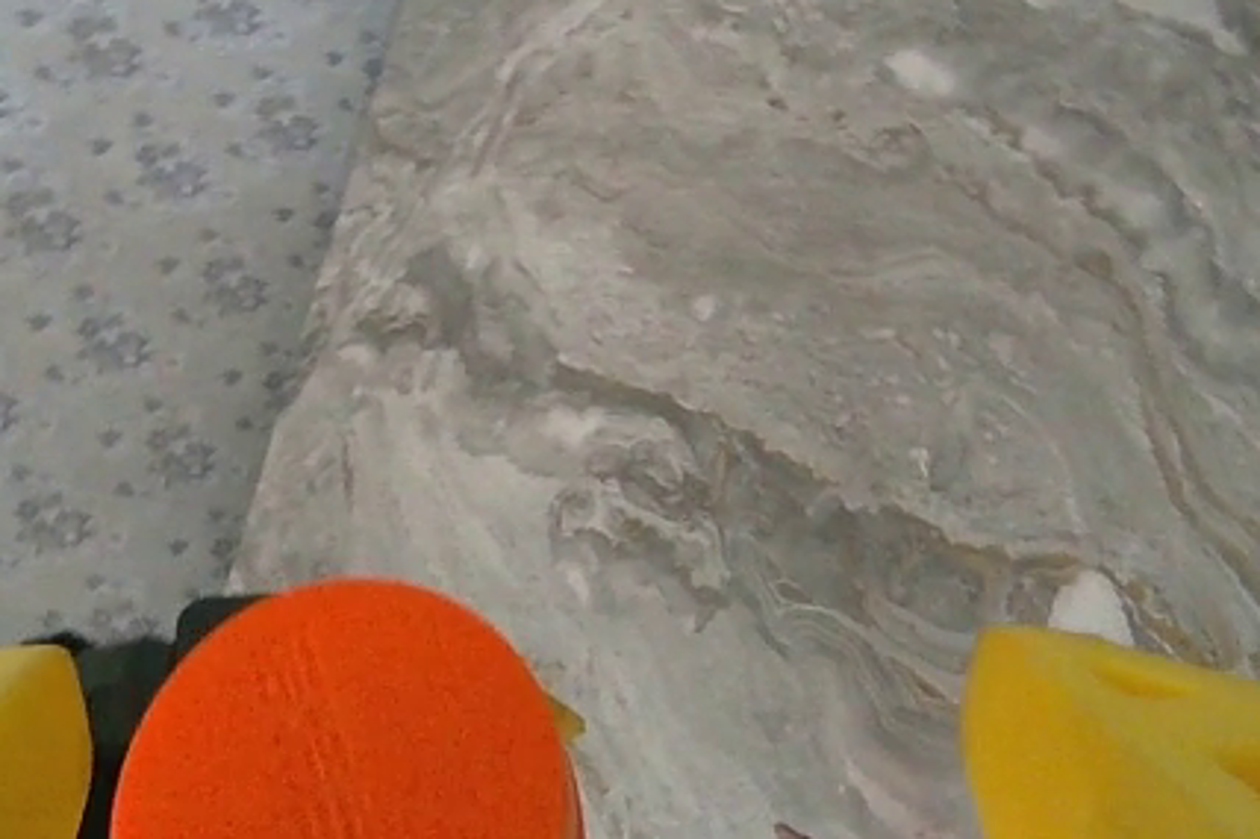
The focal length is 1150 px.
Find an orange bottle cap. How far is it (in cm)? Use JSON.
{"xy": [345, 784], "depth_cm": 12.1}
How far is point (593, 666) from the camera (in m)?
0.42
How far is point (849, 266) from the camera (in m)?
0.38
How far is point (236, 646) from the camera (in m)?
0.13
